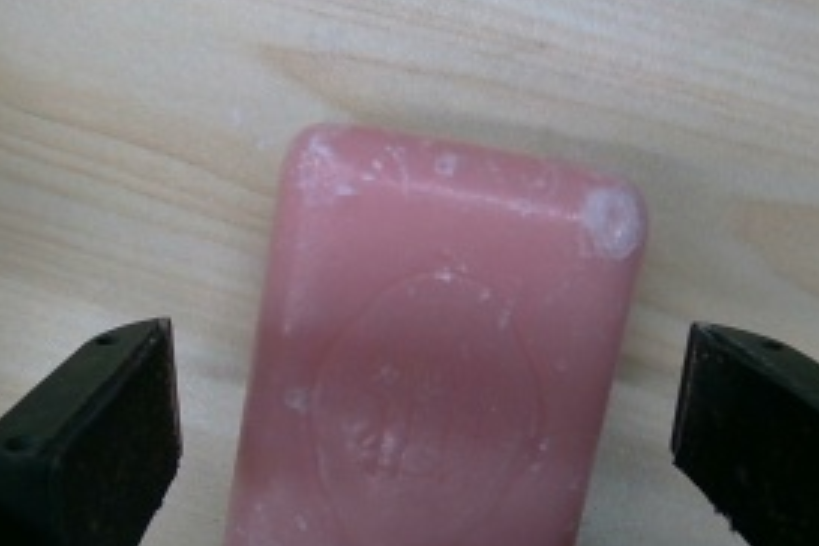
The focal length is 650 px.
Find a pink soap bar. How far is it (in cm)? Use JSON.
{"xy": [460, 247], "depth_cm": 7.7}
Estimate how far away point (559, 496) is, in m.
0.080
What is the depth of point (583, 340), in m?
0.077
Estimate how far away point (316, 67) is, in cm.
11.5
